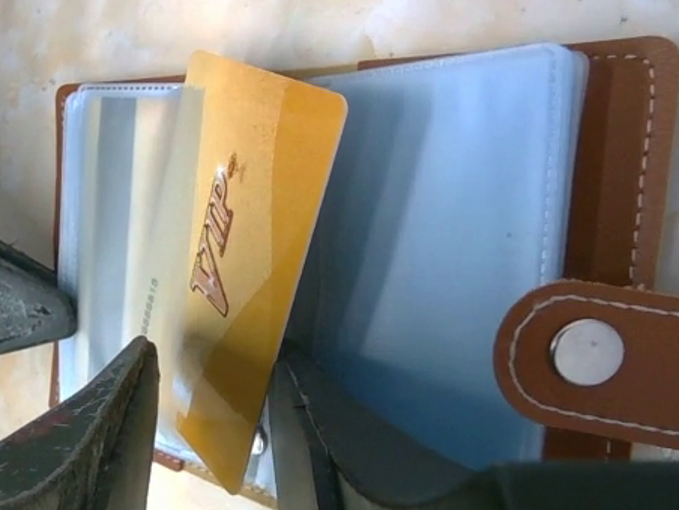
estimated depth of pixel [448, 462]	3.2 inches
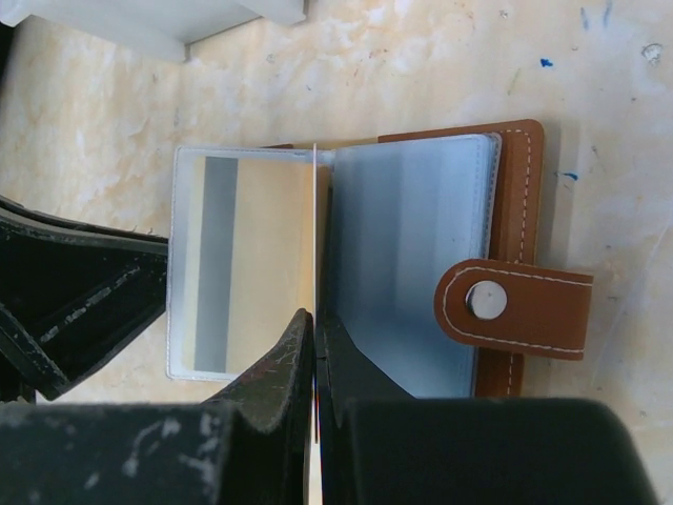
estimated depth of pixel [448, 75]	6.0 inches
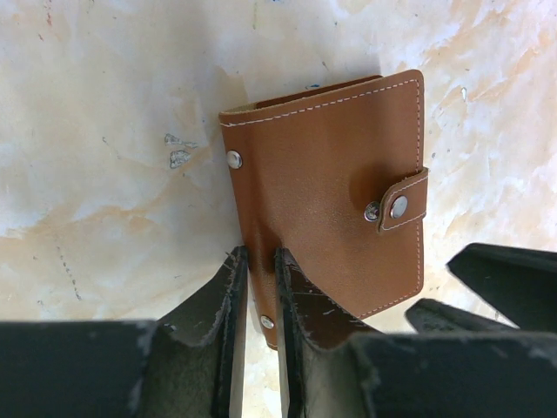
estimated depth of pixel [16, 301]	4.7 inches
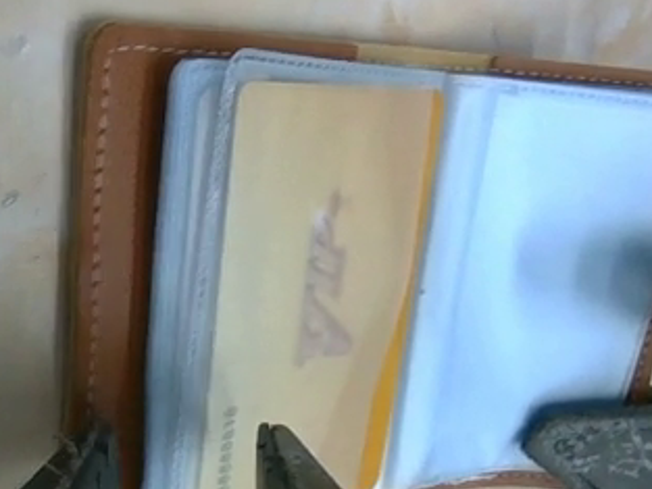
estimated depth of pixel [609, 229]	8.6 inches
